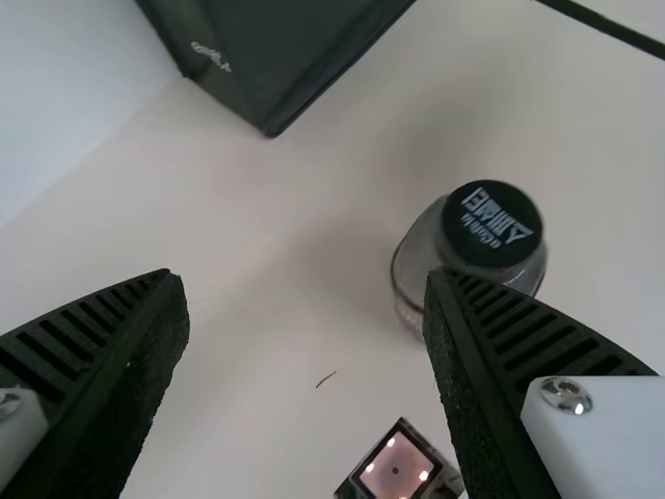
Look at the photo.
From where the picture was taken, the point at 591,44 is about 36.4 centimeters away.
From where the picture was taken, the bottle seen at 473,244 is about 15.4 centimeters away.
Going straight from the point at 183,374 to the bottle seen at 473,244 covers 24.9 centimeters.
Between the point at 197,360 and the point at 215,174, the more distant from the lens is the point at 215,174.
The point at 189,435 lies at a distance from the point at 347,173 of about 23.9 centimeters.
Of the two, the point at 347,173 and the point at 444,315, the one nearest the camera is the point at 444,315.
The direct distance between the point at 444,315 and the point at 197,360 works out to 25.9 centimeters.
